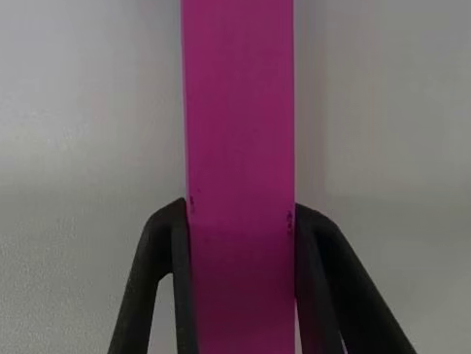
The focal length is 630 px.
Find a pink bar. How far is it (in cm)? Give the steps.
Pixel: (237, 100)
Edge pixels: (188, 219), (295, 218)
Apparent span = √((295 − 188)² + (219 − 218)²) = 107 px
Actual span ≈ 1.9 cm
Distance from the camera = focal length × actual span ÷ apparent span = 630 × 1.9 ÷ 107 = 11.2 cm
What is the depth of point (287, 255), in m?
0.11
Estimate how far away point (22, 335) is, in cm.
12.8
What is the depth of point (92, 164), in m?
0.12
